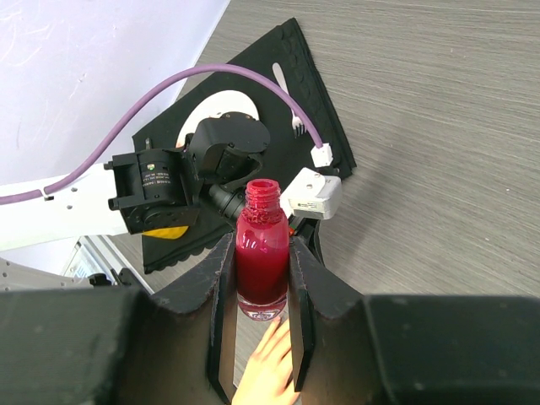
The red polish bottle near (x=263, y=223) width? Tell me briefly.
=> Something like 0.019 metres.
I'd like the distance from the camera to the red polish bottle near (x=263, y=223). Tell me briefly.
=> Around 0.116 metres.
